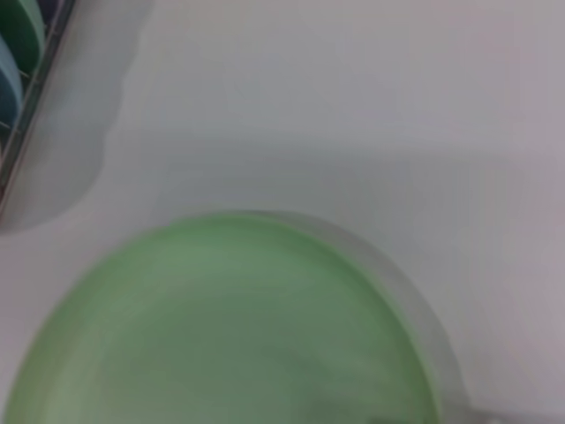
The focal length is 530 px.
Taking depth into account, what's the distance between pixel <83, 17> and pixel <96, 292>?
0.197 meters
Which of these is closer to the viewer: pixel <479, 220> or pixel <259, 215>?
pixel <479, 220>
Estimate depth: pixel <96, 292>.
0.273 meters
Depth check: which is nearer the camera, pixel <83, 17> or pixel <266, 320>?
pixel <266, 320>
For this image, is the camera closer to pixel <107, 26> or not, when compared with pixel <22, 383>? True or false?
false
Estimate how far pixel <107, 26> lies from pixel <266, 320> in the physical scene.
0.228 meters
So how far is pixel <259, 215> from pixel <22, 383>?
0.144 meters
